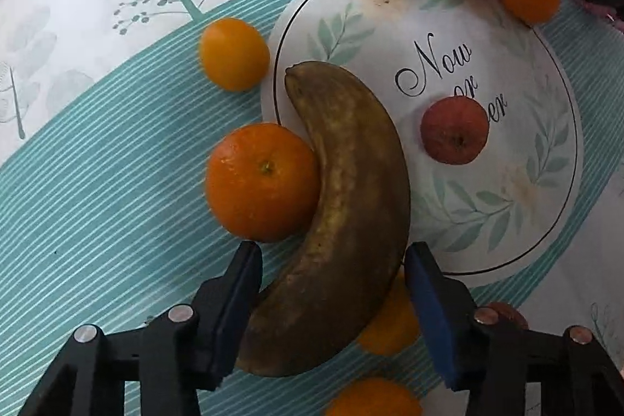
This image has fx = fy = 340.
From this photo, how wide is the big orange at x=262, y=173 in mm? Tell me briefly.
Close to 42 millimetres.
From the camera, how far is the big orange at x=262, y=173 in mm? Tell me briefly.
Close to 115 millimetres.
